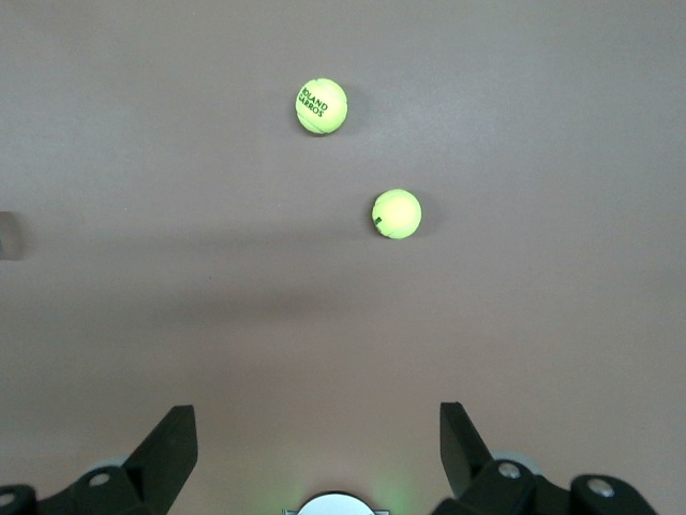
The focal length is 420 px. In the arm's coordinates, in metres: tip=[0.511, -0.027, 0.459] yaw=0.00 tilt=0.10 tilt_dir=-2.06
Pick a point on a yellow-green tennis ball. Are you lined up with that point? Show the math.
Yellow-green tennis ball: at (319, 101)
Spot straight below the gripper: (348, 237)
Error right in the image ≈ -0.032 m
Error up in the image ≈ 0.183 m
Image right, in the arm's axes = (cos(yaw), sin(yaw)) = (cos(0.00), sin(0.00)) = (1.000, 0.000)
Image up, in the arm's axes = (-sin(yaw), cos(yaw)) = (0.000, 1.000)
Move = error right × image right + error up × image up = -0.032 × (1.000, 0.000) + 0.183 × (0.000, 1.000) = (-0.032, 0.183) m
Goal = tip + move = (0.511, -0.027) + (-0.032, 0.183) = (0.479, 0.156) m
Distance to move = √((-0.032)² + 0.183²) = 0.186 m
Lined up (within 0.02 m)? 0.186 ≥ 0.02, so no
